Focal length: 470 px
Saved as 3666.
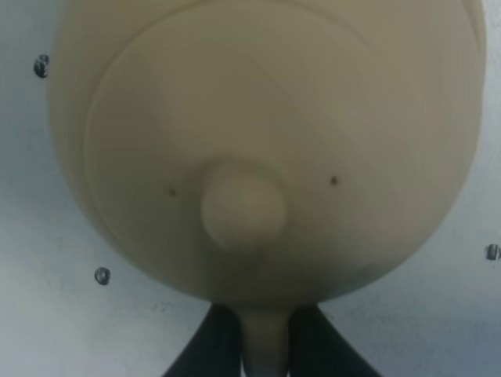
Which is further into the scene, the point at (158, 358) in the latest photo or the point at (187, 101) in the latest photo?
point at (158, 358) in the latest photo
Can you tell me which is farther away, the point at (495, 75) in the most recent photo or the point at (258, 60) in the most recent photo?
point at (495, 75) in the most recent photo
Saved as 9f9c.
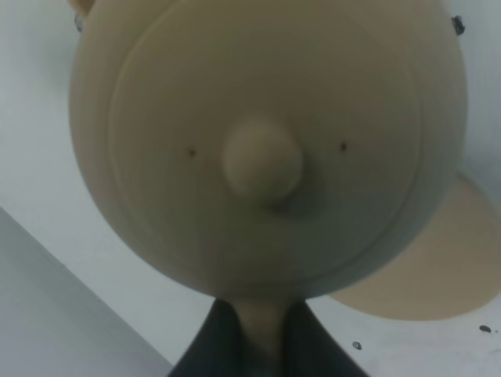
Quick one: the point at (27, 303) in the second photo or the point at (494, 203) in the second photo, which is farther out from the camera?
point at (27, 303) in the second photo
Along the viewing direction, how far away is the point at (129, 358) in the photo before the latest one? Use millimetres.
197
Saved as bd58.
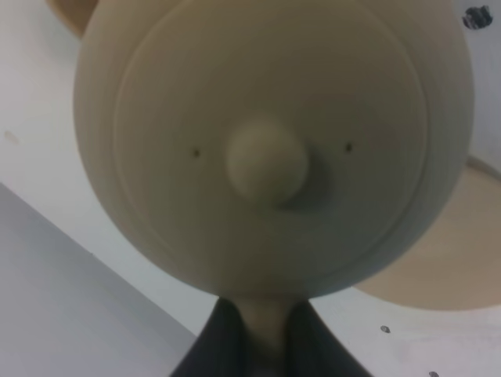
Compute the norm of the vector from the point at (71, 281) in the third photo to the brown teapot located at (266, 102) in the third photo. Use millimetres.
448
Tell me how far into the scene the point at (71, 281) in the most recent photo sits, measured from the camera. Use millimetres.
479
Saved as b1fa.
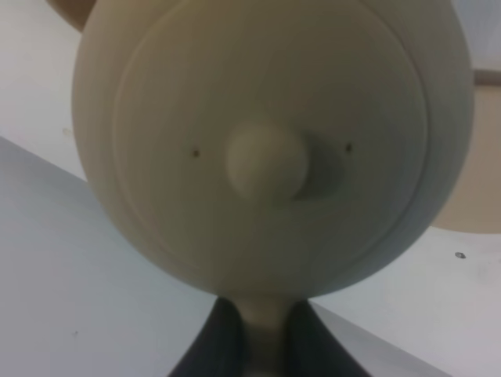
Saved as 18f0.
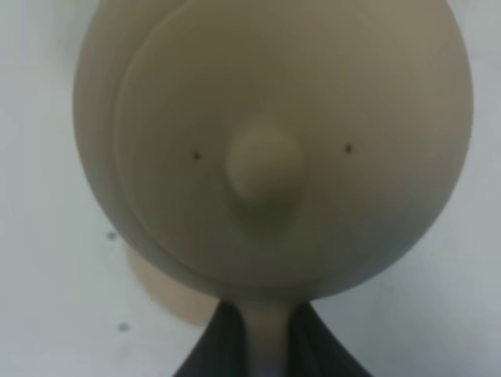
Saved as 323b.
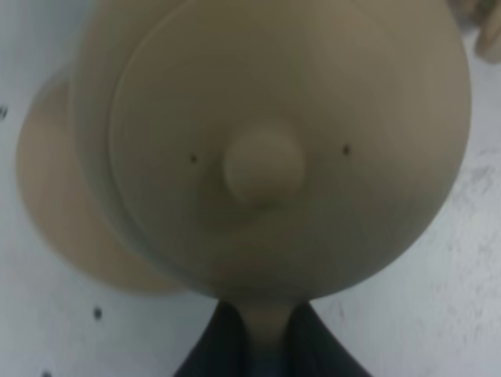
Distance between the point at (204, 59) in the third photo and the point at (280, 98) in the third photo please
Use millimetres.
15
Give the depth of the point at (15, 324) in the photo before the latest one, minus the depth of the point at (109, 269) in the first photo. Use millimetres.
229
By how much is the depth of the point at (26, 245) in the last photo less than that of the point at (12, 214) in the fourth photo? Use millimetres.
162
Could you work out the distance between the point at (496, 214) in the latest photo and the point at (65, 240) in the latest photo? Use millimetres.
199
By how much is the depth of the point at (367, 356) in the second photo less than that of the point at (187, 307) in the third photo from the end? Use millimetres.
155
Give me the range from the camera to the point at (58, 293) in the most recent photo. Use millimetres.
250
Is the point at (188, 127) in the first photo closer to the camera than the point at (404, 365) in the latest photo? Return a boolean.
True
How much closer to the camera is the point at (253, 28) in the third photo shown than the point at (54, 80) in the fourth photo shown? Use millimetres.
214
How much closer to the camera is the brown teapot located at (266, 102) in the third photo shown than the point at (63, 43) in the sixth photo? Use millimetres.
131
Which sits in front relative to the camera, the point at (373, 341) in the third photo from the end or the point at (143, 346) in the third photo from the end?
point at (143, 346) in the third photo from the end
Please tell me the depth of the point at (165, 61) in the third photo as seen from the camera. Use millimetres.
84
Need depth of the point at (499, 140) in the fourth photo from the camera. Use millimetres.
203
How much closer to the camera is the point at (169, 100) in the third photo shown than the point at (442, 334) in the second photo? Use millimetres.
203
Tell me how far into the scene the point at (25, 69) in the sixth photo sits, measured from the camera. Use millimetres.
221
